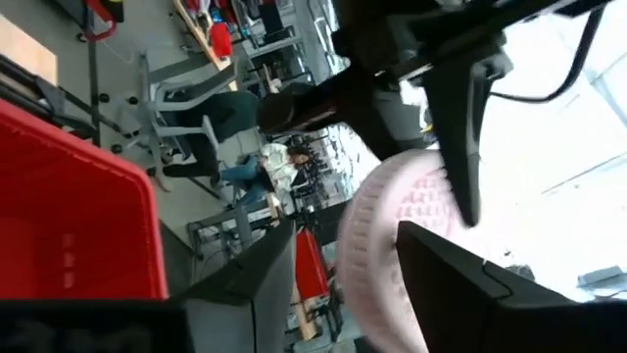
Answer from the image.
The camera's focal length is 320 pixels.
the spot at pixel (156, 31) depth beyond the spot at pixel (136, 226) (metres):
2.757
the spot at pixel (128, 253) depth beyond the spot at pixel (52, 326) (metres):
0.461
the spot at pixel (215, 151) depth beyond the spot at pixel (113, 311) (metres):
2.260
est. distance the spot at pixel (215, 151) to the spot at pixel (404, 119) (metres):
2.272
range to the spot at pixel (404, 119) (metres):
0.165
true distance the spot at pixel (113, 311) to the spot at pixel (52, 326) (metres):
0.008
